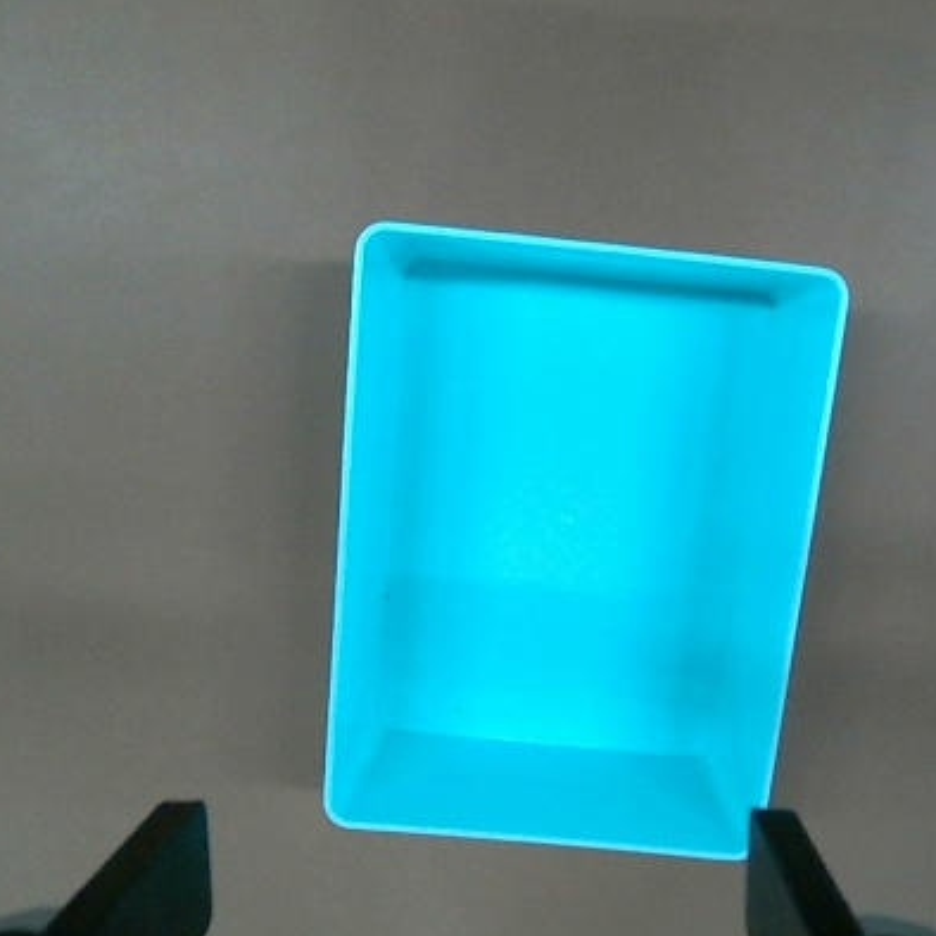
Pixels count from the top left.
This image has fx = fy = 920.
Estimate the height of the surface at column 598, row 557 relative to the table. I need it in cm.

0.0

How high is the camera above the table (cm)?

55.3

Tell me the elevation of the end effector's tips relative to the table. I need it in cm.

40.3

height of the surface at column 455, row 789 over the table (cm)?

6.0

